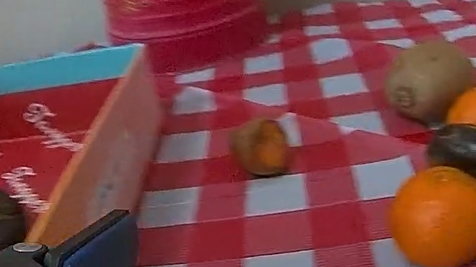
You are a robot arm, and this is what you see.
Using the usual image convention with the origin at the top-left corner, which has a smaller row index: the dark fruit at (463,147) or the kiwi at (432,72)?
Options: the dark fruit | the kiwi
the kiwi

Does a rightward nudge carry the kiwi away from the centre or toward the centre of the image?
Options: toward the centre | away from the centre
away from the centre

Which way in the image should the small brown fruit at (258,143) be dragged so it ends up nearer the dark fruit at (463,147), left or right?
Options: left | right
right

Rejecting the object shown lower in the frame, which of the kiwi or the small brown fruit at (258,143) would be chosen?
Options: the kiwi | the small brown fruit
the kiwi

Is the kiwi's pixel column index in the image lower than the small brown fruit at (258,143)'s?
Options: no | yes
no

